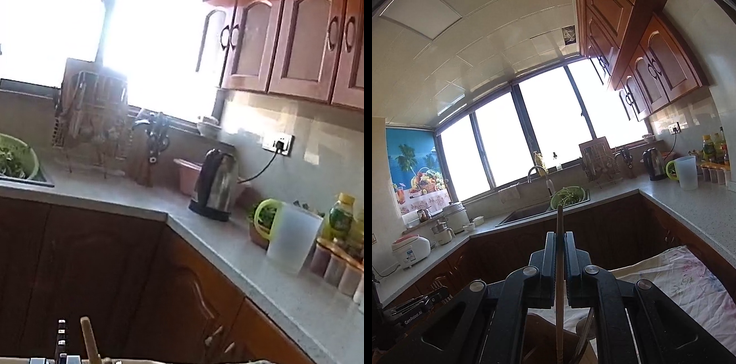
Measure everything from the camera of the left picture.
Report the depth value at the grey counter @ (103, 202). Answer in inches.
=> approx. 45.6 inches
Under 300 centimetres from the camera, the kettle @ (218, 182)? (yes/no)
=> yes
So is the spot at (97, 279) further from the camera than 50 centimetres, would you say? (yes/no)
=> yes
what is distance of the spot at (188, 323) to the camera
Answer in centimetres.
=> approx. 102.2 centimetres
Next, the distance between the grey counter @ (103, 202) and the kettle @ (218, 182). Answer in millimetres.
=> approx. 421 millimetres
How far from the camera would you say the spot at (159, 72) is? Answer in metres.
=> approx. 1.940 metres
